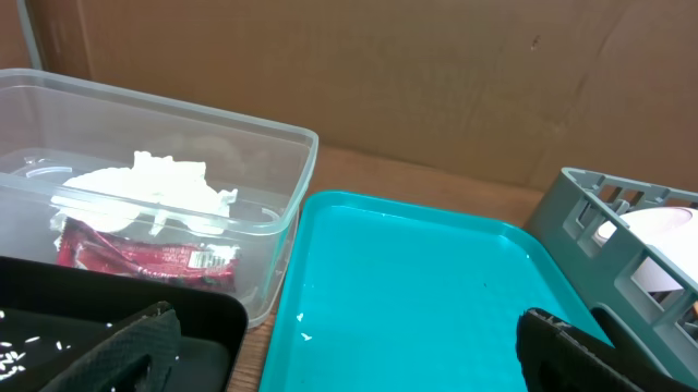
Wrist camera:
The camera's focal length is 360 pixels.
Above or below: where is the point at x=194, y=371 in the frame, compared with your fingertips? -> In the frame, the point at x=194, y=371 is below the fingertips.
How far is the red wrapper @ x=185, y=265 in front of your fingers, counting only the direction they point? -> Roughly 5.0 in ahead of the tips.
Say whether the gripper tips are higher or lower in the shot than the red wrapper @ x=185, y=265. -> In the shot, the gripper tips appear lower than the red wrapper @ x=185, y=265.
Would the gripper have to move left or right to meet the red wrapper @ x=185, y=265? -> Left for the red wrapper @ x=185, y=265.
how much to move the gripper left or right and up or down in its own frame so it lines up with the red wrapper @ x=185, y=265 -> Move 4.5 in to the left and 3.0 in down.
